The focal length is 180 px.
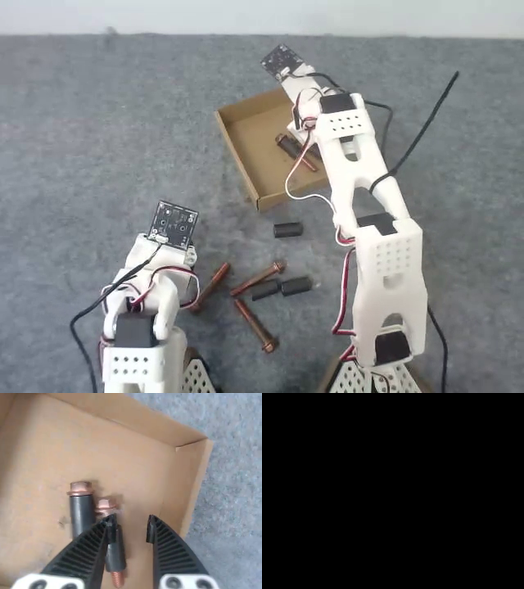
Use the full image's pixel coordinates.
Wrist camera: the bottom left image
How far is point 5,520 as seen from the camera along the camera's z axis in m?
0.139

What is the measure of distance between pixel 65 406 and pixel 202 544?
0.563ft

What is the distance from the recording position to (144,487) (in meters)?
0.164

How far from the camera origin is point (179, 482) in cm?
15.4

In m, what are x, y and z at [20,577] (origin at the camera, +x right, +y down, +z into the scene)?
(-0.088, 0.066, 0.141)

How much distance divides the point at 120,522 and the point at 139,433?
0.080 m

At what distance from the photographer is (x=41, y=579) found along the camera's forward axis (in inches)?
2.88

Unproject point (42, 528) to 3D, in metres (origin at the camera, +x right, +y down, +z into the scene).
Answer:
(-0.073, 0.029, 0.145)

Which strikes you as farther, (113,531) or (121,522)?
(121,522)

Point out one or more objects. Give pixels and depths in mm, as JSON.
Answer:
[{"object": "box", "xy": [189, 487], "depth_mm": 141}]

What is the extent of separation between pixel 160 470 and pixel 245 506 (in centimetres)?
10.0

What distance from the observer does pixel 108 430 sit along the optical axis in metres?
0.155

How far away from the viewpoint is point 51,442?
0.476 ft

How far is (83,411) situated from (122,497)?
7.7cm

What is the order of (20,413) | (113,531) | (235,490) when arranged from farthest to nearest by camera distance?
(235,490)
(20,413)
(113,531)

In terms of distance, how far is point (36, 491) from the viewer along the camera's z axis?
14.4 centimetres

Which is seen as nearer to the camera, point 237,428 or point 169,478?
point 169,478

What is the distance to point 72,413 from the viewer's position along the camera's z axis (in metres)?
0.147
